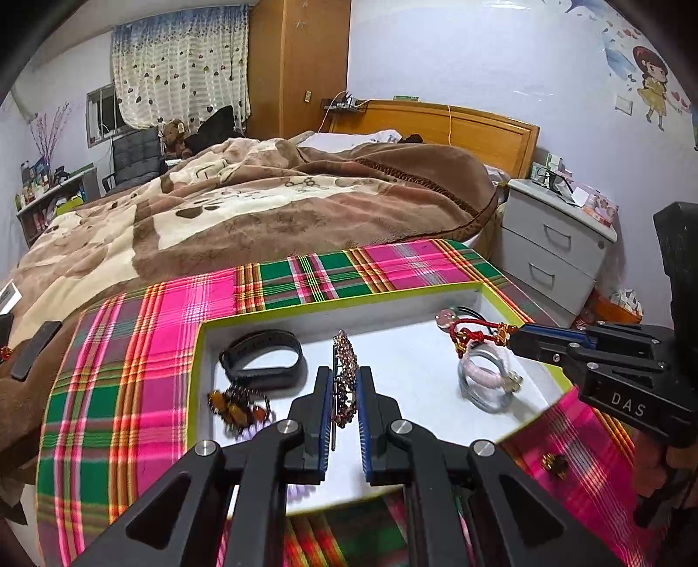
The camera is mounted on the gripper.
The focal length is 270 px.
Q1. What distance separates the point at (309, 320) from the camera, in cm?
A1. 22.9cm

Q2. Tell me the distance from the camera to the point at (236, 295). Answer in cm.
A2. 27.9cm

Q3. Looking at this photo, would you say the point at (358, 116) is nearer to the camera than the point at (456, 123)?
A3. No

